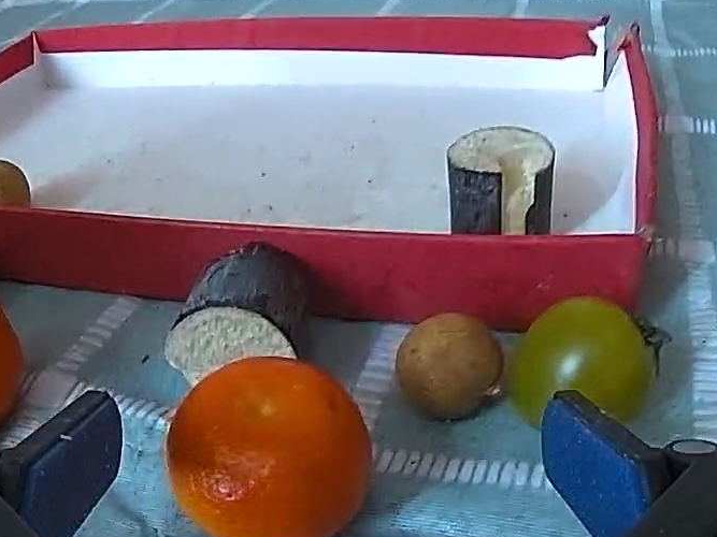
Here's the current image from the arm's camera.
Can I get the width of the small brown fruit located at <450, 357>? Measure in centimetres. 2.6 centimetres
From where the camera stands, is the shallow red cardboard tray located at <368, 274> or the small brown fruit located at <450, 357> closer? the small brown fruit
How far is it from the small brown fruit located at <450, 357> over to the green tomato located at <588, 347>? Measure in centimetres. 3.4 centimetres
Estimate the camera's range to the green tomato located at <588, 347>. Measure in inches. 7.0 inches
